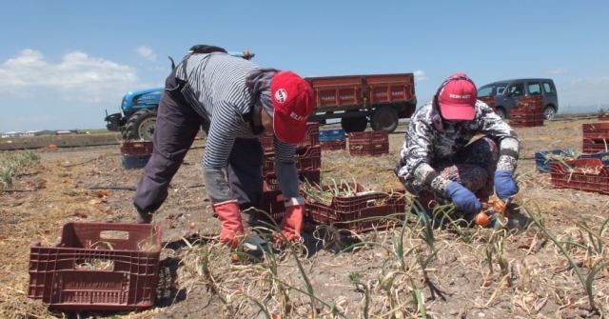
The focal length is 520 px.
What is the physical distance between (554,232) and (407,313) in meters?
1.66

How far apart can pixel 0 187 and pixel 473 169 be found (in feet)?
18.0

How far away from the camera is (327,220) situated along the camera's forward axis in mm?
3324

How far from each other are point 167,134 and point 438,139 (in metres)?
1.78

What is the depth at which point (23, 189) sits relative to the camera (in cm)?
640

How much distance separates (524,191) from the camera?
5.17 meters

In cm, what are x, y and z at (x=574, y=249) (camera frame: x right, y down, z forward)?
(135, 45, 259)

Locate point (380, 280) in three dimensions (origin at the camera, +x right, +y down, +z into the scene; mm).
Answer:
(318, 508, 2170)

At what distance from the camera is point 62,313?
2422mm

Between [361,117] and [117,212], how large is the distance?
38.8ft

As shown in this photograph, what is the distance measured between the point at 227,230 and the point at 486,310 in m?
1.33

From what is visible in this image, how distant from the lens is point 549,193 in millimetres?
5078

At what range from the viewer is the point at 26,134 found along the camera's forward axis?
34.4 m

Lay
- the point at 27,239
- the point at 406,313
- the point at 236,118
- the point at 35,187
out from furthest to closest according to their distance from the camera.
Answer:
the point at 35,187
the point at 27,239
the point at 236,118
the point at 406,313

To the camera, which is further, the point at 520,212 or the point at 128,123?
the point at 128,123

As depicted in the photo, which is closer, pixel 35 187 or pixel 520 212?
pixel 520 212

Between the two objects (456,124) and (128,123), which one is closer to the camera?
(456,124)

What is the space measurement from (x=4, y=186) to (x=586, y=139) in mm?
7372

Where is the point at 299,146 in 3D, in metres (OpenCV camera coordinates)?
(-0.06, -0.15, 5.68)

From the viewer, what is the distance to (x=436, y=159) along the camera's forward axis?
3.65 m

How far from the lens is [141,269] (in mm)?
2414

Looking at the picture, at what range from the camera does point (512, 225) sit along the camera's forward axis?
3.30m

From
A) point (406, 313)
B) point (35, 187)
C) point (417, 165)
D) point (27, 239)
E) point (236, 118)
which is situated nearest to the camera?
point (406, 313)
